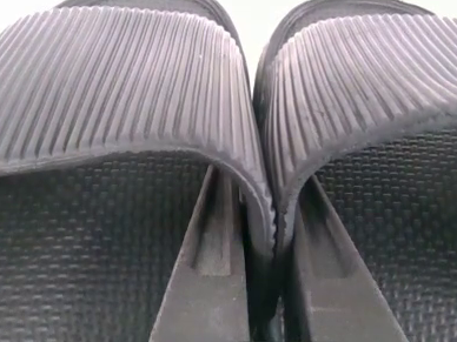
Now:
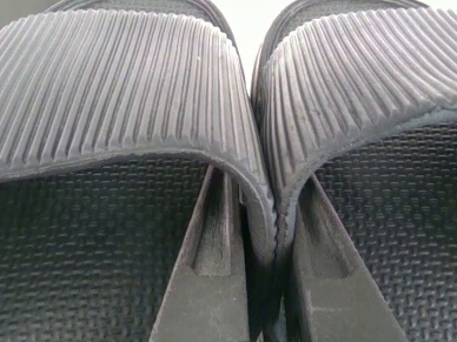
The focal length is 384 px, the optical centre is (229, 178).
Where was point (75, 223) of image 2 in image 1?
moved
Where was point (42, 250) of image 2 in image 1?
moved
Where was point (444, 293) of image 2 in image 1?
moved
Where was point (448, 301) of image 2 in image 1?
moved
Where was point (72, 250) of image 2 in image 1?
moved
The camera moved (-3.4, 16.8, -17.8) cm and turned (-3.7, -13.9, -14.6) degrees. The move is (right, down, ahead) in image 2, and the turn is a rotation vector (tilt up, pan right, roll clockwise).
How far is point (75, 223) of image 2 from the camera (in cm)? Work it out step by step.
Same point in image 1: it moved, so can't triangulate
Depth by eye ≈ 12.0 cm
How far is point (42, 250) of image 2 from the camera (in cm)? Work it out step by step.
Same point in image 1: it moved, so can't triangulate
Depth by eye ≈ 11.3 cm
